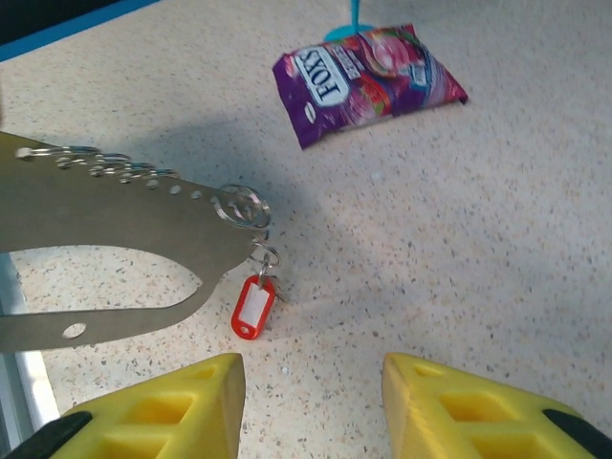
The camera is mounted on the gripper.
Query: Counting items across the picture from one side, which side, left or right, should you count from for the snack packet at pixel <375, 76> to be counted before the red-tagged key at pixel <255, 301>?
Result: right
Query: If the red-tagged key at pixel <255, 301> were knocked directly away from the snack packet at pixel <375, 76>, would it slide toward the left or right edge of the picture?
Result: left
